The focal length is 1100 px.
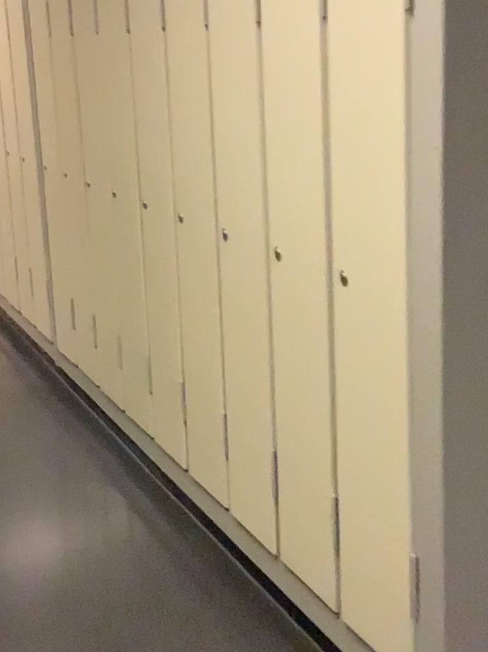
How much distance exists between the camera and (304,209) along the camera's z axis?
234 centimetres

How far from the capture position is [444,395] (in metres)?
1.96

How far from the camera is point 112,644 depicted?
273cm

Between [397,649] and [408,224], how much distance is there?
2.92 ft

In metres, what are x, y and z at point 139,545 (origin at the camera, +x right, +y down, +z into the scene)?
(-0.31, 0.64, 3.26)

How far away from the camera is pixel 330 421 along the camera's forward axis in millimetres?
2348

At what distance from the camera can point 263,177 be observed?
2511mm

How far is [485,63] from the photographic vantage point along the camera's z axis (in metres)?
1.84

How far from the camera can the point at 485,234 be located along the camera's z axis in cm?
191

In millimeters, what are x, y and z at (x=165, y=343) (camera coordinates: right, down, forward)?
(-240, 53, 3355)

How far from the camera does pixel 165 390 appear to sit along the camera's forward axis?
3.42 metres

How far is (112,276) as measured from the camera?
3776mm

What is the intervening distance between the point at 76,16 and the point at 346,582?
2323mm

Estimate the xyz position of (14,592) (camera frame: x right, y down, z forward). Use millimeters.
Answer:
(-612, 710, 2997)

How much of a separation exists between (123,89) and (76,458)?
1356 millimetres
